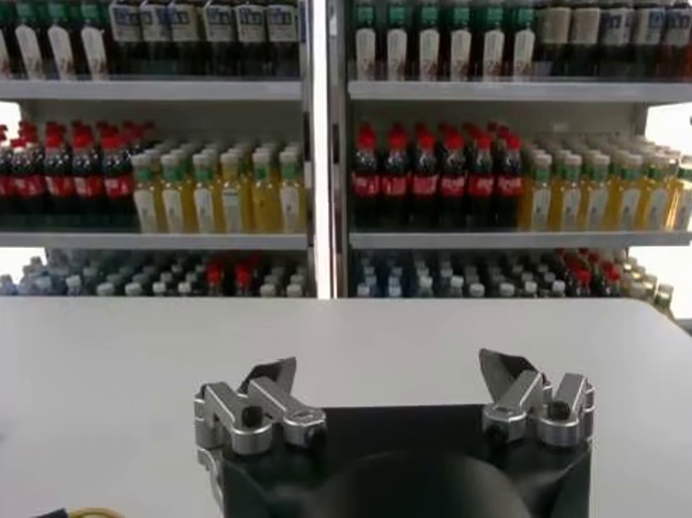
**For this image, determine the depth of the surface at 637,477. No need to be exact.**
34 cm

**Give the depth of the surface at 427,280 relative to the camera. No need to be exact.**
121 cm

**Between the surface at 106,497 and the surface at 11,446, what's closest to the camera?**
The surface at 106,497

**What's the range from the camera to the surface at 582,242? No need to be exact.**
113 cm

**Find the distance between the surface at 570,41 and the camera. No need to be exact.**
105 cm

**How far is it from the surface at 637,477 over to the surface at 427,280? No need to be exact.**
87 cm

